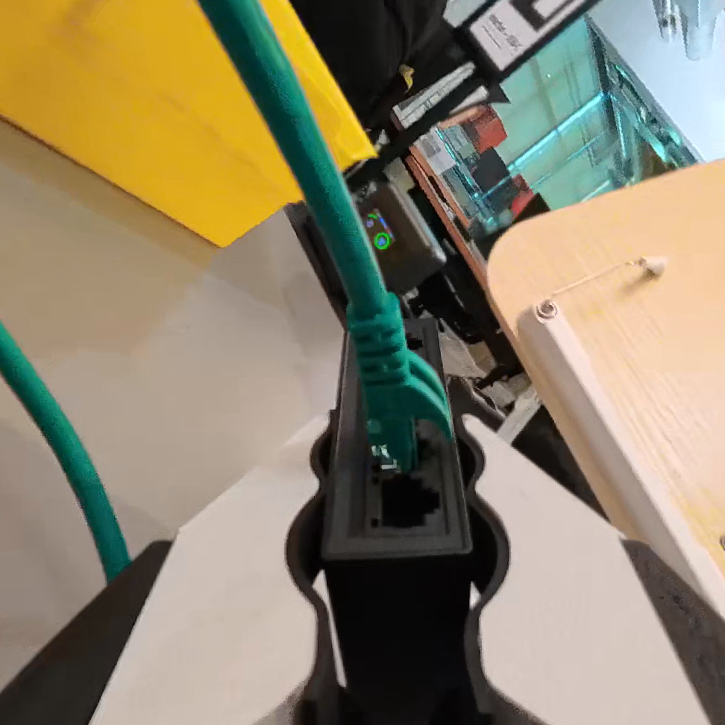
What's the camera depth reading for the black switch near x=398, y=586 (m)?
roughly 0.091 metres
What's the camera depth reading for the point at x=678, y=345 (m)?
roughly 0.342 metres
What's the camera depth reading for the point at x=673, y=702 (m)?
roughly 0.060 metres
